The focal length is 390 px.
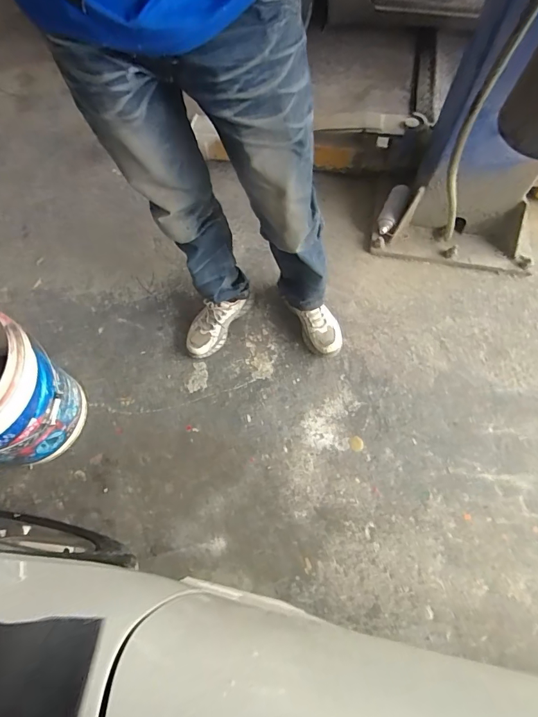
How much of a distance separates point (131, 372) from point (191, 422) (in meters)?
0.226

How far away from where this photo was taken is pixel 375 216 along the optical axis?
4.299ft

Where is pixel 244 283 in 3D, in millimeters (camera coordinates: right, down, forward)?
(-64, -201, 1051)

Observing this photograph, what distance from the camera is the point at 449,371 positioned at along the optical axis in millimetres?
1086

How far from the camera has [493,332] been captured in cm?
111.9

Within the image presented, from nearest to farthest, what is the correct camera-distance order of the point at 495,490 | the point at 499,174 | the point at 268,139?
the point at 268,139
the point at 495,490
the point at 499,174

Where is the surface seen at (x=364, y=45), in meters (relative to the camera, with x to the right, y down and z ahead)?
(0.376, -1.236, 1.556)

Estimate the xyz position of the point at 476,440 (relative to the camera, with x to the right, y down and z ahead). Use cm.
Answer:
(52.9, 21.1, 100.6)

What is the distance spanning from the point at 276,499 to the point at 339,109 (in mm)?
1555

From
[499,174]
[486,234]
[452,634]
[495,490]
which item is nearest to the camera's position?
[452,634]

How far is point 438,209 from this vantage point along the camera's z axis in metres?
1.201

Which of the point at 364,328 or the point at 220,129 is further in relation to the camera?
the point at 364,328

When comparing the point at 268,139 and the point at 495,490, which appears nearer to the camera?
the point at 268,139

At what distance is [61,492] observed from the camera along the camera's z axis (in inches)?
38.65

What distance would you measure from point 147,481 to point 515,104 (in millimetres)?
1140

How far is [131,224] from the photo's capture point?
131.7 cm

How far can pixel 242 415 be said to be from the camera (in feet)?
3.456

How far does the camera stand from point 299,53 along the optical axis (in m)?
0.553

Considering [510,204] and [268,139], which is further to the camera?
[510,204]

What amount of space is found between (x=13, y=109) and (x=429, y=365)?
1807mm

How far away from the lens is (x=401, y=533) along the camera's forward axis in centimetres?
93.4

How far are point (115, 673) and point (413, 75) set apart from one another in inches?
79.88

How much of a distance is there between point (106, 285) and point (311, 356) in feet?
2.207
